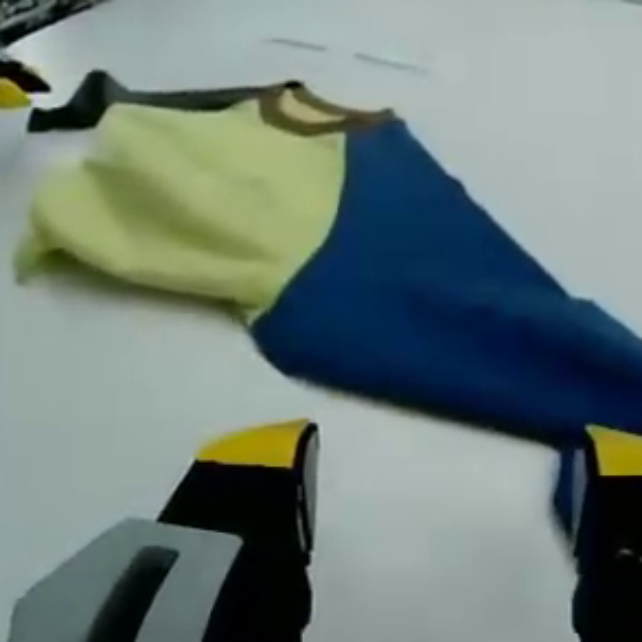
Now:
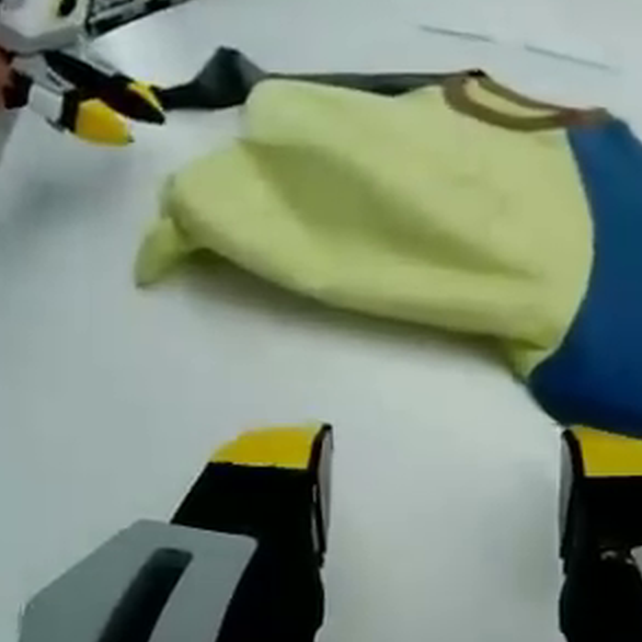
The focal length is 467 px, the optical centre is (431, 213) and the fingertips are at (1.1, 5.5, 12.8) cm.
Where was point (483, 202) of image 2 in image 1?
[251, 199]
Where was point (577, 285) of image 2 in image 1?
[298, 260]
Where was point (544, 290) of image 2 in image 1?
[271, 265]
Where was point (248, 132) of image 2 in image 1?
[92, 154]
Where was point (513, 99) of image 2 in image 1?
[317, 106]
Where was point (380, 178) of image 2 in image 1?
[177, 186]
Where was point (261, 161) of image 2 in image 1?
[97, 178]
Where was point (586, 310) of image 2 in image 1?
[302, 279]
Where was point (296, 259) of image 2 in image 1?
[114, 252]
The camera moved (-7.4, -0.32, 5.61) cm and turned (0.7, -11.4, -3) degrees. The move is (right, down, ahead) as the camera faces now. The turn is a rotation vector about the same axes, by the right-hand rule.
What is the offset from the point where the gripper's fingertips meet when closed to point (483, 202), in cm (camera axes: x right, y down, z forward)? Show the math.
Same point in image 1: (251, 199)
Lens distortion: too large to triangulate
Depth by eye ≈ 21.6 cm
Right of the camera = (x − centre x) × depth ÷ focal length = (483 − 431) × 21.6 ÷ 467 = 2.4 cm
Down from the camera = (y − centre y) × depth ÷ focal length = (202 − 213) × 21.6 ÷ 467 = -0.5 cm
From the fingertips = (right, down, depth) − fingertips = (2.4, -0.5, 21.6) − (1.1, 5.5, 12.8) = (1.3, -6.0, 8.8) cm
Is that point where the fingertips would close? no
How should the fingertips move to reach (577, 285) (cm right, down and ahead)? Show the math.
Same point in image 1: (298, 260)
Lens distortion: small
With the camera's turn undone = (298, 260) rotated by (-0.7, 11.4, 3) degrees = (392, 260)
Shift in x = 392 − 577 = -185 px
Pixels from centre = 392 − 431 = -39 px
Depth = (focal length × move right − pixels from centre × move ahead) ÷ shift = (467 × (-7.4) − (-39) × 5.61) ÷ (-185) = (-3455.8 − (-218.79)) ÷ (-185) = -3237.01 ÷ (-185) = 17.5 cm
Right of the camera ≈ 5.7 cm
Down from the camera ≈ 2.8 cm
From the fingertips = (right, down, depth) − fingertips = (5.7, 2.8, 17.5) − (1.1, 5.5, 12.8) = (4.6, -2.7, 4.7) cm
Is that point where the fingertips would close? no
